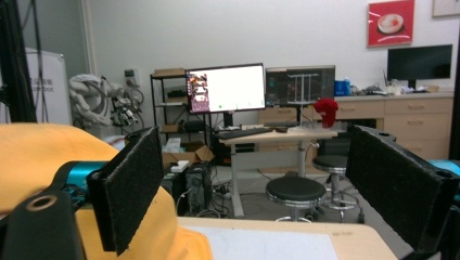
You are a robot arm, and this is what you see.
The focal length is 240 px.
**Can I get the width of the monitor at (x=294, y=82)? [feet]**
approx. 0.9 ft

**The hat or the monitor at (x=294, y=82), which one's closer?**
the hat

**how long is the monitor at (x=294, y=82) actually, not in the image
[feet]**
approx. 1.7 ft

